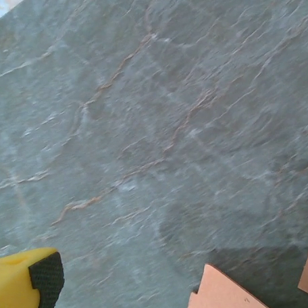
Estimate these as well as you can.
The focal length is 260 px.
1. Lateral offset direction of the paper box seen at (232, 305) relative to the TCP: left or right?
right
